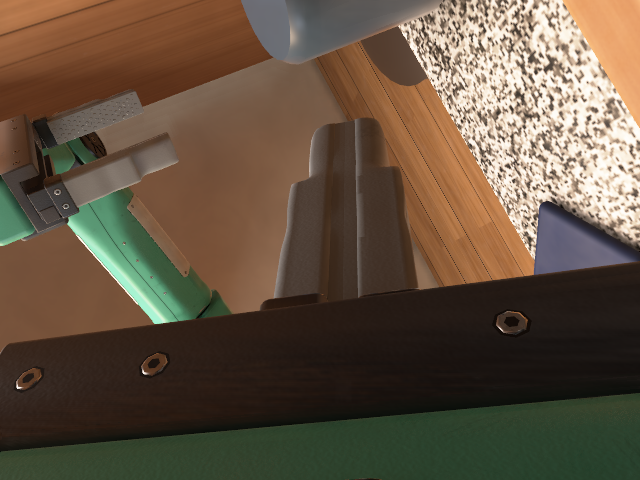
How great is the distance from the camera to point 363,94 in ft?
8.96

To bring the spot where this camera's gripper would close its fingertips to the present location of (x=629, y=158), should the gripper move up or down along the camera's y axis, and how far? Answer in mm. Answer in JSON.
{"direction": "up", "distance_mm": 24}

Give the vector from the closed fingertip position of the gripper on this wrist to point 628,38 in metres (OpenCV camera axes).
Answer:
(0.153, -0.079, 0.123)

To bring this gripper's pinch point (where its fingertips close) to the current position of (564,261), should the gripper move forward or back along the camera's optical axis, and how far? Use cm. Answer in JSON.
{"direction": "forward", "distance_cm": 25.7}

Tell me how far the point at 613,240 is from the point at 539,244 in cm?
7.0

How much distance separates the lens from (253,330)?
8.0cm

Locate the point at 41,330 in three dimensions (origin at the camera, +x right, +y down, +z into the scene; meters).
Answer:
(-1.299, 0.422, 2.524)

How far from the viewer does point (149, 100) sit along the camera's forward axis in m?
2.63

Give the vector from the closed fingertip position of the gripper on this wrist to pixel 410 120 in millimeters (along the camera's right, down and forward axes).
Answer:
(397, -510, 2266)

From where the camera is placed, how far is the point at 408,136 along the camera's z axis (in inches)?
98.74

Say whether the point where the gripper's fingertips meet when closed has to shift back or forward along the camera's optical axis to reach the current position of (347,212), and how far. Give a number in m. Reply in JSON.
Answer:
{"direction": "back", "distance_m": 0.042}

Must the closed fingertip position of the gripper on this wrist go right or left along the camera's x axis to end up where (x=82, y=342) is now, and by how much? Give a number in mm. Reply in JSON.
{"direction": "left", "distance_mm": 47}

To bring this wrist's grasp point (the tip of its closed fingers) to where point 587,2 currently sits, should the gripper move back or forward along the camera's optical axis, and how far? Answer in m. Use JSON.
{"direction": "forward", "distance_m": 0.135}

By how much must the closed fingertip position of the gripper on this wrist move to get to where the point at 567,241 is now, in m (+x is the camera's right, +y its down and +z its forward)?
(0.176, 0.028, 0.244)

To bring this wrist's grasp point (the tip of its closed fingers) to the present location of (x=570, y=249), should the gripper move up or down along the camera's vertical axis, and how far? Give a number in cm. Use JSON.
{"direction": "down", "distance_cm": 3.4}

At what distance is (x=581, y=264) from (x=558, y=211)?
0.141 ft

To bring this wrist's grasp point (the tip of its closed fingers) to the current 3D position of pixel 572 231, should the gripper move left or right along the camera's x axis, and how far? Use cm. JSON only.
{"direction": "right", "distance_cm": 17.6}

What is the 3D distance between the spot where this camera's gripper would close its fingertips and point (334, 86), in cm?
296.1

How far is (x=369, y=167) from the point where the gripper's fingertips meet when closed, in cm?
3.2

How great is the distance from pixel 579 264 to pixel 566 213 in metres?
0.04
